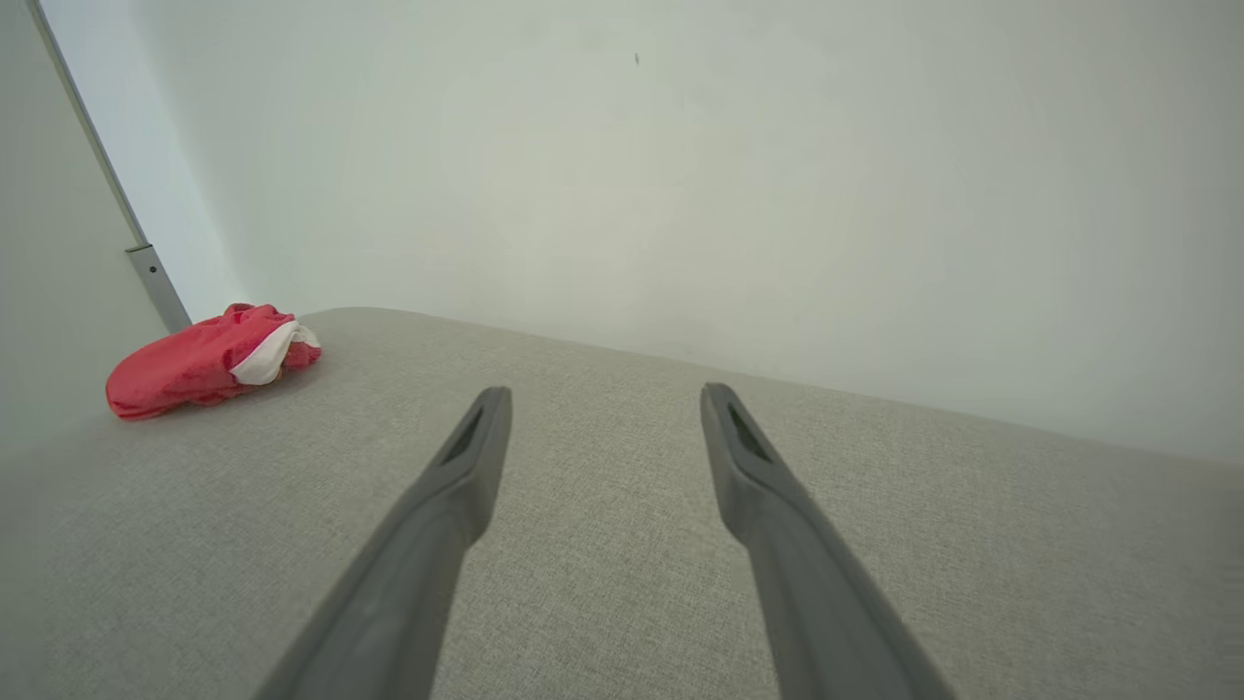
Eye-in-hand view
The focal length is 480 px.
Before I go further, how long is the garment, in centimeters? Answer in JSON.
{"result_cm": 16.7}
